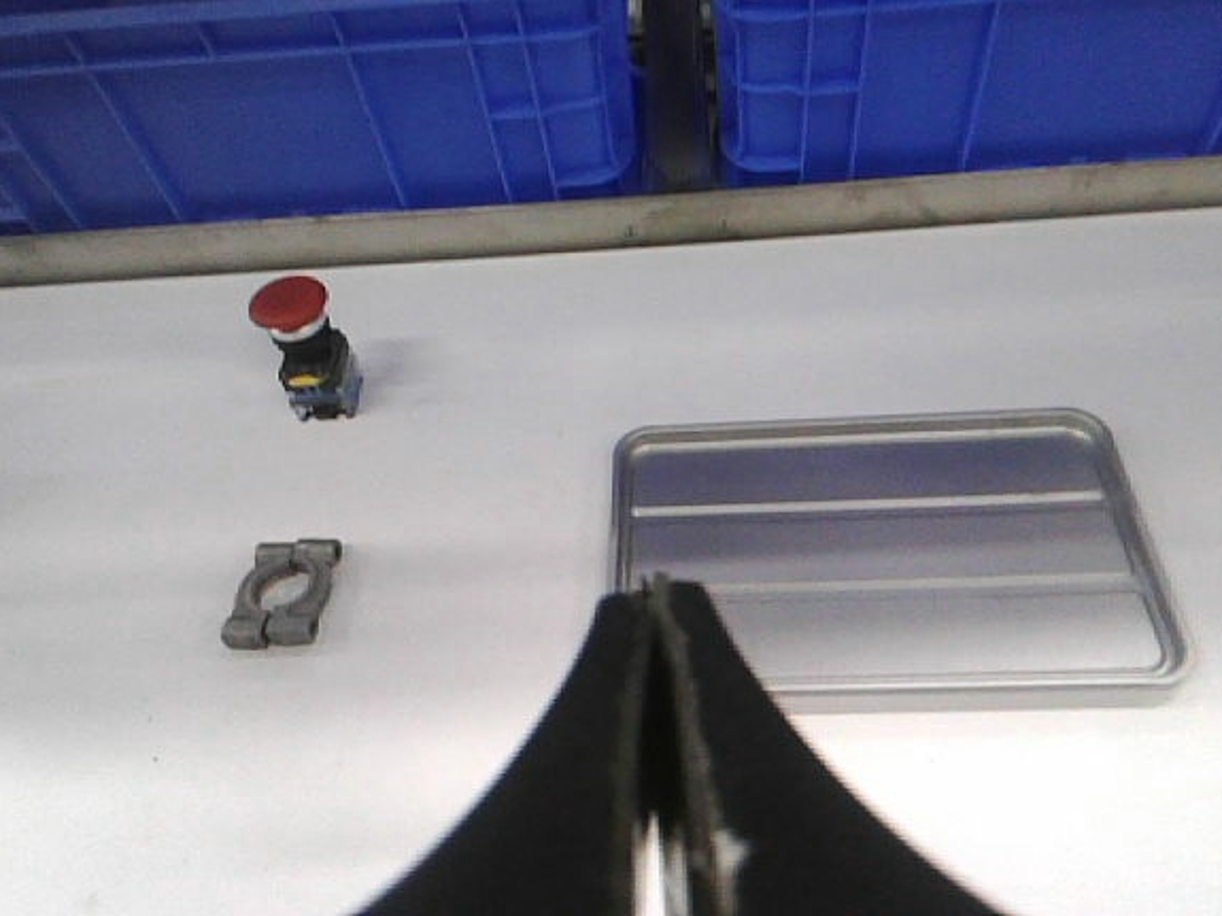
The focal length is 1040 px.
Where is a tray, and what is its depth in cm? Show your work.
Position in the image: (897, 557)
Opposite edges: (612, 562), (1154, 548)
Span in pixels = √((1154 - 612)² + (562 - 548)²) = 542 px
True span ≈ 23.2 cm
Distance = focal length · true span / span in pixels = 1040 · 23.2 / 542 = 44.5 cm
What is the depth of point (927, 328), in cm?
56.6
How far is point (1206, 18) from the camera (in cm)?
52.9
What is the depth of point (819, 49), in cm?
54.2
